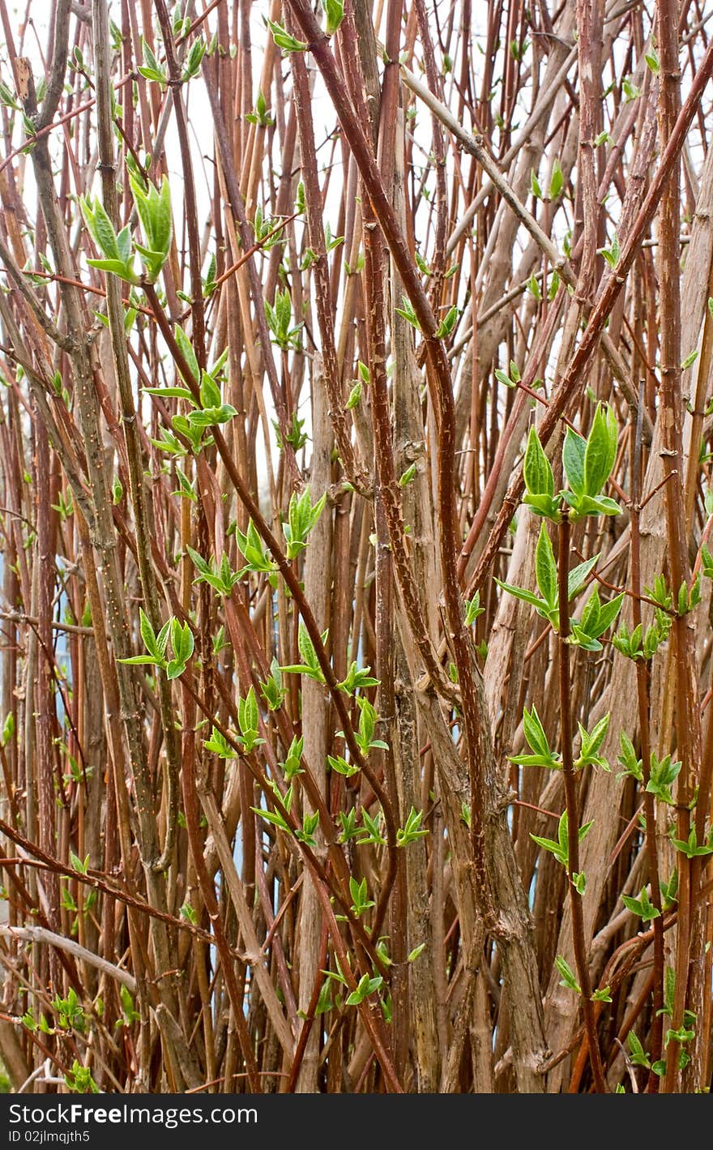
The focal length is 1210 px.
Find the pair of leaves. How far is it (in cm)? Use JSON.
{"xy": [161, 645], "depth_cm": 67.7}
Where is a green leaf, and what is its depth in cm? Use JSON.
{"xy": [599, 451], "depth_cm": 48.6}
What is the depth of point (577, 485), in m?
0.491
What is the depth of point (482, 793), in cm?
68.0
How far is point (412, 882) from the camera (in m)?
0.801
